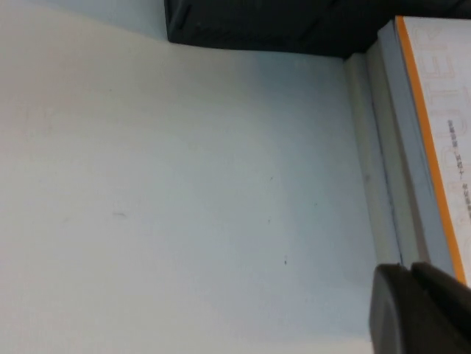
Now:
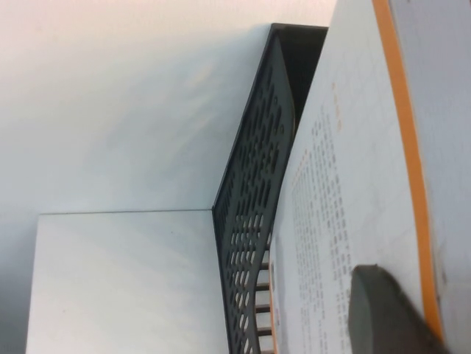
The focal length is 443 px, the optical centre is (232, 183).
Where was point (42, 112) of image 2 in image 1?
out of view
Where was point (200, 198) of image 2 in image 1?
out of view
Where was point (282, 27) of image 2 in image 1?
out of view
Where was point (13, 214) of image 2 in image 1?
out of view
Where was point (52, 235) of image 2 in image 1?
out of view
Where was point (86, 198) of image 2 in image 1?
out of view
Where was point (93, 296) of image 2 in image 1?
out of view
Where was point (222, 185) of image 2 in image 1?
out of view
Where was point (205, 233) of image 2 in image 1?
out of view
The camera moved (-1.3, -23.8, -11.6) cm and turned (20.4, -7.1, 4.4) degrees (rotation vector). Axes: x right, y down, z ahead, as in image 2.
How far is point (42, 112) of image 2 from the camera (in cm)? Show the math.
In image 1: out of view, so can't triangulate
Depth by eye ≈ 35.9 cm
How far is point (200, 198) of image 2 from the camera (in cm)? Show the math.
In image 1: out of view, so can't triangulate
Depth by eye ≈ 51.2 cm
